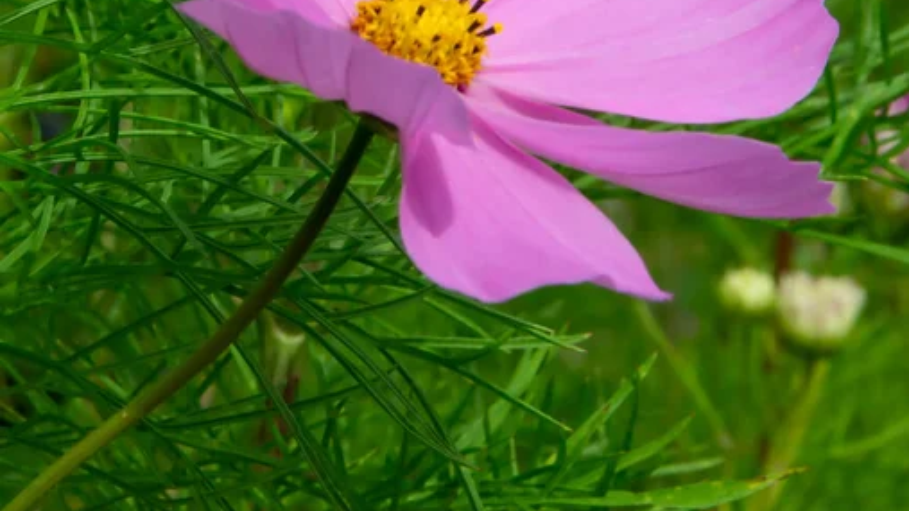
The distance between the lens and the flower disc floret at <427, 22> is 0.22 metres.
